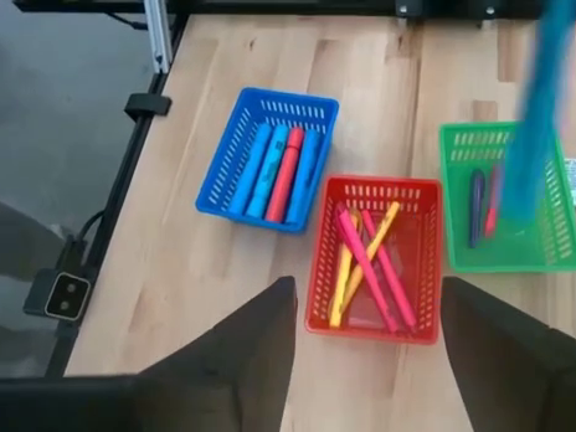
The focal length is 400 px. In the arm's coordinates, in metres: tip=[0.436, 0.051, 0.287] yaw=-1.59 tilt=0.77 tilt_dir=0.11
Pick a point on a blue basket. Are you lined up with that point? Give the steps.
Blue basket: at (270, 157)
Spot straight below the gripper: (382, 367)
Offset right in the image ≈ -0.116 m
Offset up in the image ≈ 0.226 m
Image right, in the arm's axes = (cos(yaw), sin(yaw)) = (cos(-1.59), sin(-1.59)) = (-0.019, -1.000)
Image up, in the arm's axes = (-sin(yaw), cos(yaw)) = (1.000, -0.019)
Move = offset right × image right + offset up × image up = -0.116 × (-0.019, -1.000) + 0.226 × (1.000, -0.019) = (0.228, 0.112) m
New position = tip + move = (0.436, 0.051) + (0.228, 0.112) = (0.664, 0.163) m
Distance to move = √(0.228² + 0.112²) = 0.254 m
Lined up (within 0.02 m)? 0.254 ≥ 0.02, so no
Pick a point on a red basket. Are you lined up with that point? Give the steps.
Red basket: at (373, 253)
Spot straight below the gripper: (382, 367)
Offset right in the image ≈ -0.004 m
Offset up in the image ≈ 0.105 m
Image right, in the arm's axes = (cos(yaw), sin(yaw)) = (cos(-1.59), sin(-1.59)) = (-0.019, -1.000)
Image up, in the arm's axes = (-sin(yaw), cos(yaw)) = (1.000, -0.019)
Move = offset right × image right + offset up × image up = -0.004 × (-0.019, -1.000) + 0.105 × (1.000, -0.019) = (0.105, 0.002) m
New position = tip + move = (0.436, 0.051) + (0.105, 0.002) = (0.541, 0.053) m
Distance to move = √(0.105² + 0.002²) = 0.105 m
Lined up (within 0.02 m)? 0.105 ≥ 0.02, so no
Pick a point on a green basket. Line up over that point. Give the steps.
Green basket: at (513, 253)
Spot straight below the gripper: (382, 367)
Offset right in the image ≈ 0.137 m
Offset up in the image ≈ 0.108 m
Image right, in the arm's axes = (cos(yaw), sin(yaw)) = (cos(-1.59), sin(-1.59)) = (-0.019, -1.000)
Image up, in the arm's axes = (-sin(yaw), cos(yaw)) = (1.000, -0.019)
Move = offset right × image right + offset up × image up = 0.137 × (-0.019, -1.000) + 0.108 × (1.000, -0.019) = (0.105, -0.139) m
New position = tip + move = (0.436, 0.051) + (0.105, -0.139) = (0.541, -0.088) m
Distance to move = √(0.105² + (-0.139)²) = 0.174 m
Lined up to begin with (within 0.02 m)? 0.174 ≥ 0.02, so no
